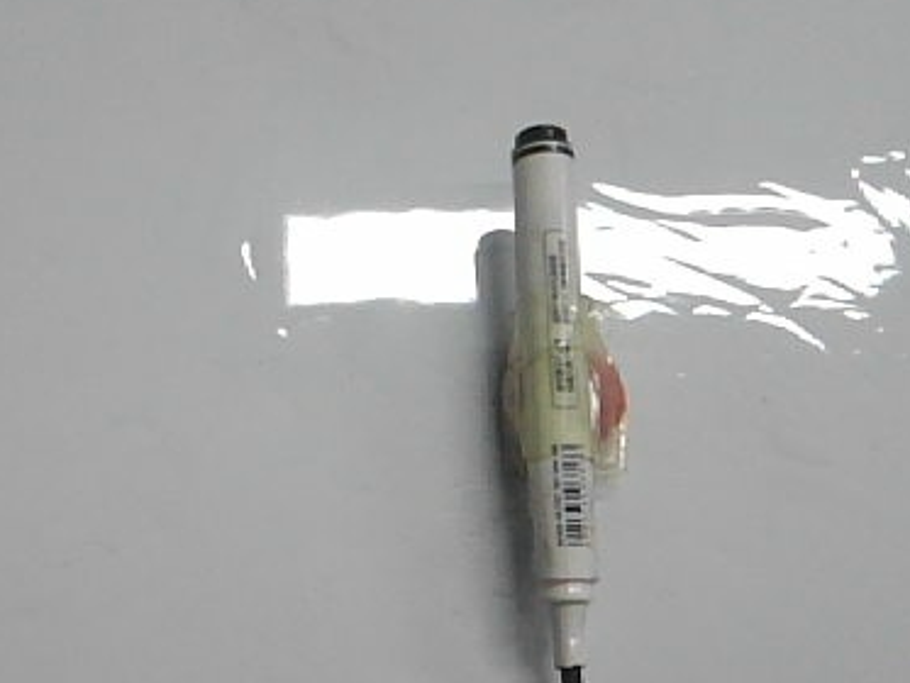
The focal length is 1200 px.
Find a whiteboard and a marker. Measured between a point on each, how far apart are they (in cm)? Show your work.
Whiteboard: at (30, 347), depth ~ 30.3 cm
Marker: at (557, 342), depth ~ 28.4 cm
Offset in the image plane ~ 12.9 cm
Depth offset = 30.3 - 28.4 = 1.9 cm
Distance = sqrt(offset in the image plane**2 + depth offset**2) = sqrt(12.9**2 + 1.9**2) = 13.0 cm
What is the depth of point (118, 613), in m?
0.287
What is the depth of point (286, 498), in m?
0.298
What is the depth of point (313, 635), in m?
0.289
